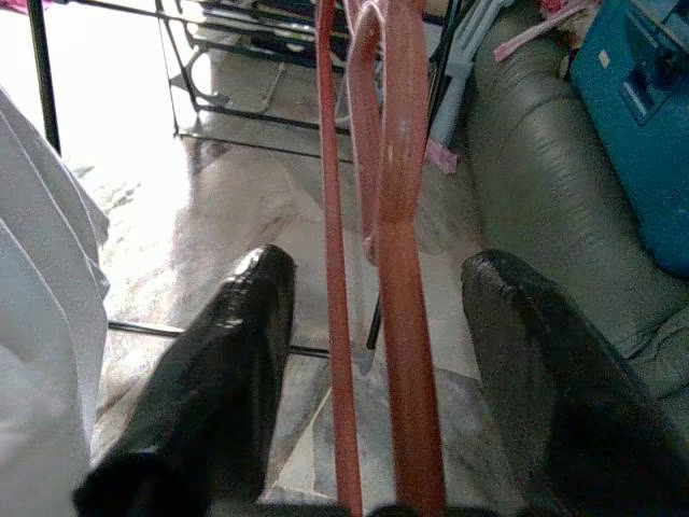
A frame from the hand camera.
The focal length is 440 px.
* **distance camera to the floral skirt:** No floral skirt visible
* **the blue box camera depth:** 647 mm
